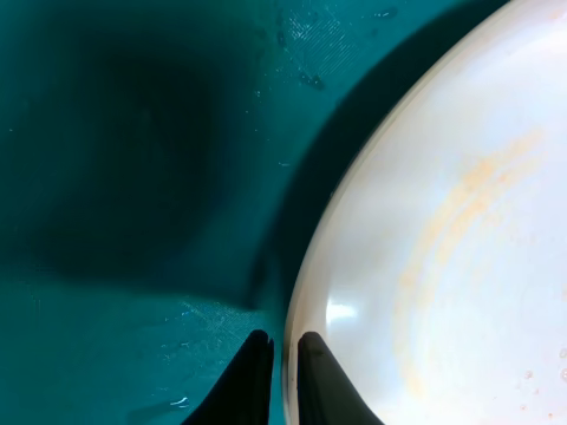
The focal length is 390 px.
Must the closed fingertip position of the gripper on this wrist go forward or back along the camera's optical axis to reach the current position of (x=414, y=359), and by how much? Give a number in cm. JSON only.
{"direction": "forward", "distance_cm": 2.0}

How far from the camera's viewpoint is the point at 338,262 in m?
0.10

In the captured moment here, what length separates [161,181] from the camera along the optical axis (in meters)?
0.09

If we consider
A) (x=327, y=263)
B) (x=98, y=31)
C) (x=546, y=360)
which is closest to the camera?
(x=98, y=31)

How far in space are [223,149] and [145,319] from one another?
4.9 cm

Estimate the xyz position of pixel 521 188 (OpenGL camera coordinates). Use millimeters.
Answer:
(65, 7, -103)

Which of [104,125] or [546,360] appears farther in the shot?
[546,360]

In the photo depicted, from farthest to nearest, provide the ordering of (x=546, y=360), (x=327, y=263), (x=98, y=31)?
(x=546, y=360), (x=327, y=263), (x=98, y=31)

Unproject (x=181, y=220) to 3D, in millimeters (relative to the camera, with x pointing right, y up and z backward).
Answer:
(-25, -2, -93)

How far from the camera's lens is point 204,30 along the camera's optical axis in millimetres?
81

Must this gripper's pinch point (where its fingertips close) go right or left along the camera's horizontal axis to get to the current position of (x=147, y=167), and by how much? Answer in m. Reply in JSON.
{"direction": "left", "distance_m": 0.031}

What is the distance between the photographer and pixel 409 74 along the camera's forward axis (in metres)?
0.09

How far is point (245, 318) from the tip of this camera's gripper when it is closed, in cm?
1.5

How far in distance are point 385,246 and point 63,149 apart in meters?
0.08

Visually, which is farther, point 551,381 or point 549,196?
point 551,381

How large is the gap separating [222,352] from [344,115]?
7.2 centimetres

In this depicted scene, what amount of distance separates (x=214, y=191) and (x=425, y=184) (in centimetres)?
5.3

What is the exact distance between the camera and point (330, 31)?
85mm

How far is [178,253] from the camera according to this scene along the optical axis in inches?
3.75

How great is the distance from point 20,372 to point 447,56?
13.2 cm

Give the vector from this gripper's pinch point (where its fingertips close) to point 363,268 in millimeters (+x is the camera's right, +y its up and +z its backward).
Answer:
(21, 19, -6)

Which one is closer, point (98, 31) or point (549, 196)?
point (98, 31)

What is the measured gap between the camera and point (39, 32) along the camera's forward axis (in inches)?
2.99

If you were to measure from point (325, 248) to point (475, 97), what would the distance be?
0.171 ft

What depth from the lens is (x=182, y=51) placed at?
0.08 meters

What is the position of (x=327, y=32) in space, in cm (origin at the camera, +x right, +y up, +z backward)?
(1.0, 4.0, -8.5)

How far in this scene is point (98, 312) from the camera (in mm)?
97
